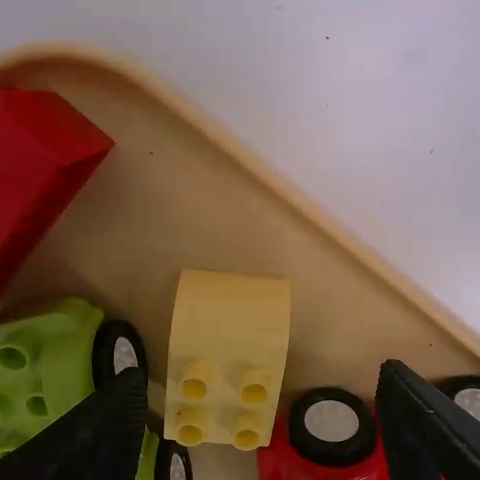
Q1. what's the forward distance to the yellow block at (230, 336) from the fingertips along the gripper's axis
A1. 1.3 cm

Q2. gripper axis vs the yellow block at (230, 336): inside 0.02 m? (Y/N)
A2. Y

